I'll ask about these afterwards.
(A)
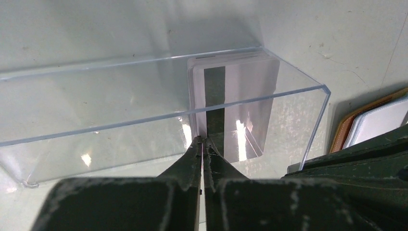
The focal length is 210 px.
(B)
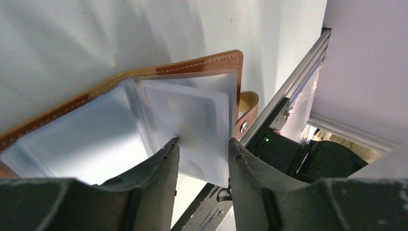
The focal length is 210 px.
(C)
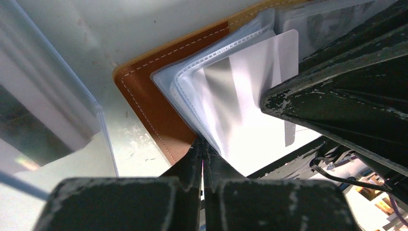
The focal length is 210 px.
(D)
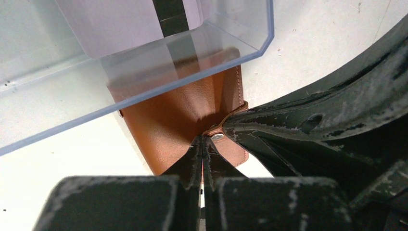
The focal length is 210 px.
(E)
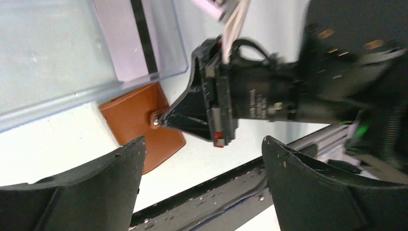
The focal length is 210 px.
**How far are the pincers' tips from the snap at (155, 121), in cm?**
12.9 cm

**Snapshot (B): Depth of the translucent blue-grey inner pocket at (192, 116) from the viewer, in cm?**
13.1 cm

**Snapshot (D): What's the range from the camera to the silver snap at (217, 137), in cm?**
15.6 cm

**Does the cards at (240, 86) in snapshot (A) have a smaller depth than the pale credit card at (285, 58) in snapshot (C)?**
nope

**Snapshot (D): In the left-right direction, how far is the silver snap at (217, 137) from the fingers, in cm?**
1.1 cm right

